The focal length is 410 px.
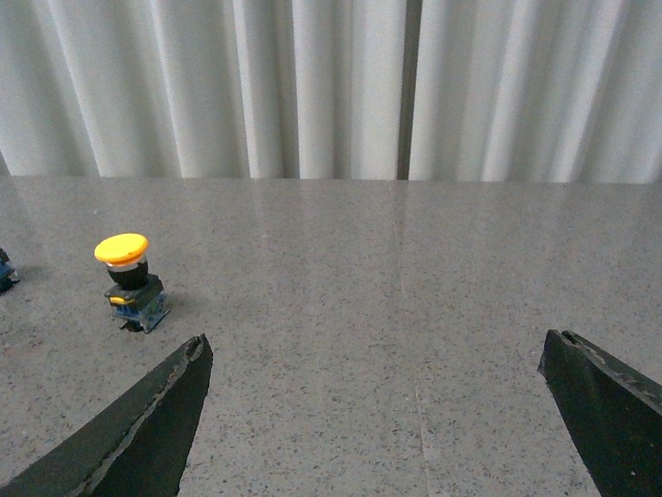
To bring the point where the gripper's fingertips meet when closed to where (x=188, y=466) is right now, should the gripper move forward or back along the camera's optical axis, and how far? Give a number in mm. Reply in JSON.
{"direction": "forward", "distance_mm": 139}

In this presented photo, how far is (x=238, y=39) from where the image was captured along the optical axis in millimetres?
574

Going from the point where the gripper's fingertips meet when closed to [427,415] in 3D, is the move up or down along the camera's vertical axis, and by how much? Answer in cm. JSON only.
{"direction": "down", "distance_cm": 8.4}

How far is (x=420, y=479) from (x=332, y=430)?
2.34 inches

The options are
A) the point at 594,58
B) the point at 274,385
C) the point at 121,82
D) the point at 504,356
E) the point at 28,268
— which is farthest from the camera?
the point at 121,82

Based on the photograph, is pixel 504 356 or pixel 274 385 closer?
pixel 274 385

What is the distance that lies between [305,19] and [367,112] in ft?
0.497

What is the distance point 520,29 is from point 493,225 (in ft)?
0.889

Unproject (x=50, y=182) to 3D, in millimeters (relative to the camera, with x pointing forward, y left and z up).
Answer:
(640, 442, 111)

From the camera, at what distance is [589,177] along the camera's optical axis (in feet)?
2.174

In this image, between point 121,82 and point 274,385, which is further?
point 121,82

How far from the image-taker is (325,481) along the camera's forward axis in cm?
23.1

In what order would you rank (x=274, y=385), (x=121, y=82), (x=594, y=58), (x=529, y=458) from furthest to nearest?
(x=121, y=82) → (x=594, y=58) → (x=274, y=385) → (x=529, y=458)

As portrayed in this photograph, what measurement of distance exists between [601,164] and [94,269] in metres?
0.732

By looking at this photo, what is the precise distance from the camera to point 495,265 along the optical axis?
0.428 metres

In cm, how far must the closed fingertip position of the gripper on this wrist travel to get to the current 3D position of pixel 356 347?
23.0

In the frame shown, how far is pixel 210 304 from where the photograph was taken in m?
0.372

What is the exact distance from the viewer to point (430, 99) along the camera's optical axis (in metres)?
0.594

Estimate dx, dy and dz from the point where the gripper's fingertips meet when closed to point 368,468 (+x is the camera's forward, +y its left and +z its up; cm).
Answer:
(13.7, -1.3, -10.2)

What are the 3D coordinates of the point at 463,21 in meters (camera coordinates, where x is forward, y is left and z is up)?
(0.555, -0.180, 0.316)

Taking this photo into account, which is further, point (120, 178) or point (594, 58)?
point (120, 178)

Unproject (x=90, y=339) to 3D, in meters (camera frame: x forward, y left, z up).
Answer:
(0.333, 0.197, -0.070)

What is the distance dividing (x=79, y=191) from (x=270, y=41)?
0.359 meters

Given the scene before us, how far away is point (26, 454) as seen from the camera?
24.6cm

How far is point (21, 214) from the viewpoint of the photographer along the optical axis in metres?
0.541

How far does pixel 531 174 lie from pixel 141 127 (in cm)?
63.8

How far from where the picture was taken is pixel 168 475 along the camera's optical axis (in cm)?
7.9
